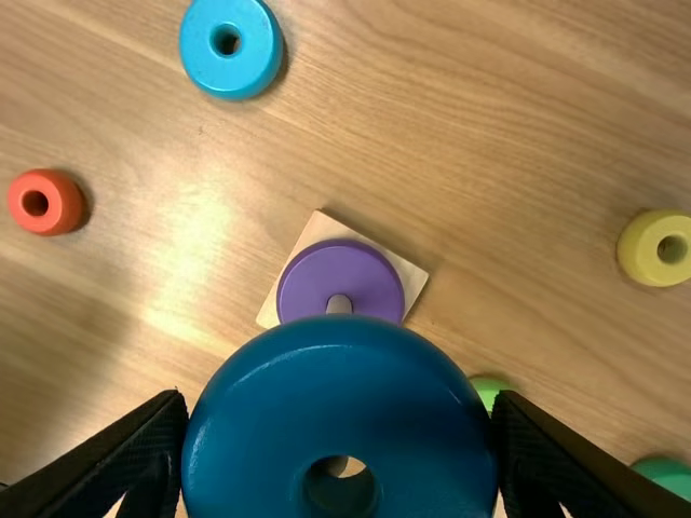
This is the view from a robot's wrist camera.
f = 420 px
Compute the depth of the table seen at [507, 141] in camera coordinates.
Options: 53.4 centimetres | 6.6 centimetres | 26.6 centimetres | 13.3 centimetres
Answer: 26.6 centimetres
What's the camera's distance to the point at [370, 270]?
Options: 41.9 centimetres | 72.8 centimetres | 24.1 centimetres
Answer: 24.1 centimetres
Looking at this photo, what's the depth of the point at [83, 307]?
Options: 29.7 centimetres | 9.9 centimetres | 17.2 centimetres | 51.3 centimetres
Answer: 29.7 centimetres
Guess how far the point at [104, 107] is from the lens.
Options: 53.2 centimetres | 104.0 centimetres | 27.2 centimetres | 203.3 centimetres
Answer: 27.2 centimetres
Range to the point at [63, 54]?
Options: 17.9 centimetres | 26.8 centimetres
Answer: 26.8 centimetres
